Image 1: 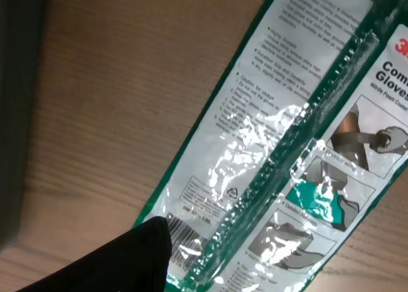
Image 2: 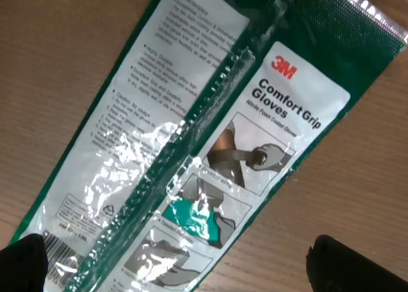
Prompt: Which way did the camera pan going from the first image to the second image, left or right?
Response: right

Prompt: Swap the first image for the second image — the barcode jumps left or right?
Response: left

